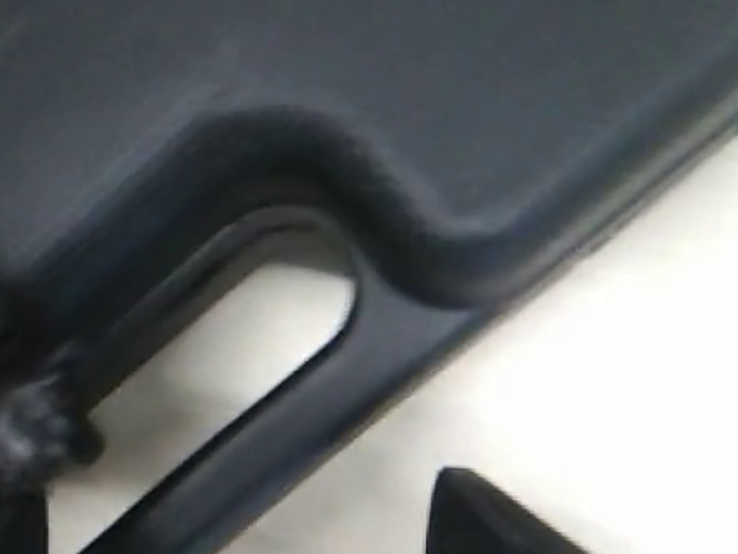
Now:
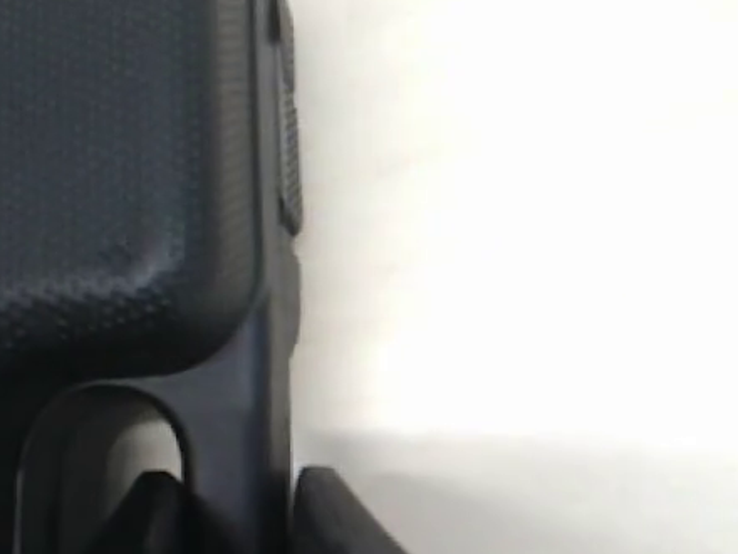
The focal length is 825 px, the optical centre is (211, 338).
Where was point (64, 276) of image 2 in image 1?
moved
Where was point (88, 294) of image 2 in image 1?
moved
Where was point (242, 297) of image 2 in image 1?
moved
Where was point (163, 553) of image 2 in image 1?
on the gripper
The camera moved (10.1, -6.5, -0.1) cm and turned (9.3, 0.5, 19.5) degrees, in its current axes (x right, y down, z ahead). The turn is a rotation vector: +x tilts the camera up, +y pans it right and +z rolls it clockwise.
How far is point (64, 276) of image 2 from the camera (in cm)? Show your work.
In image 1: it moved, so can't triangulate
Depth by eye: about 10.1 cm
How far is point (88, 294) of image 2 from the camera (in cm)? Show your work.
In image 1: it moved, so can't triangulate
Depth by eye: about 9.7 cm
